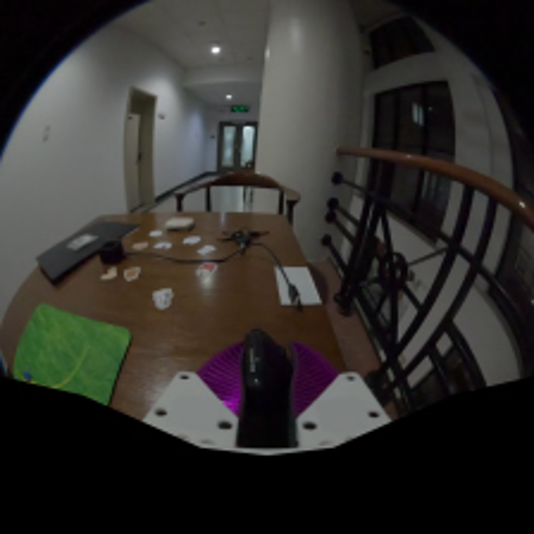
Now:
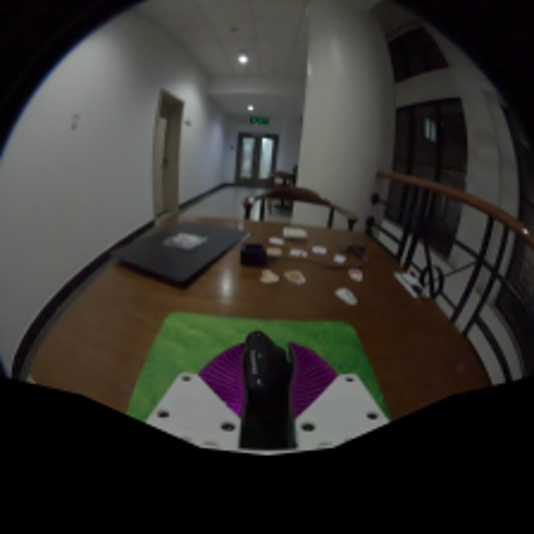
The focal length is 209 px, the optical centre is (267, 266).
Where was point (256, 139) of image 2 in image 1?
[237, 127]
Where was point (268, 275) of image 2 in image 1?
[110, 272]
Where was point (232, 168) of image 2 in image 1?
[213, 157]
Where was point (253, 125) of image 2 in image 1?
[234, 113]
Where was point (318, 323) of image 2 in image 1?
[104, 324]
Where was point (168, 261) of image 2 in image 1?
[58, 262]
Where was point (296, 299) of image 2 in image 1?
[110, 297]
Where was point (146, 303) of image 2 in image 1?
[36, 297]
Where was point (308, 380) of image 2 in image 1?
on the gripper
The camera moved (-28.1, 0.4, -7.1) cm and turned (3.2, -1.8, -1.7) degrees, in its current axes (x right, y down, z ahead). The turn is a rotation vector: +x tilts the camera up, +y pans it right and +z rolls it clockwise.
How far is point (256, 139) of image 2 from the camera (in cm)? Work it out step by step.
In image 1: (237, 127)
Lens distortion: too large to triangulate
Depth by eye ≈ 546.8 cm
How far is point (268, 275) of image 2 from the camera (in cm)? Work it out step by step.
In image 1: (110, 272)
Lens distortion: too large to triangulate
Depth by eye ≈ 38.2 cm
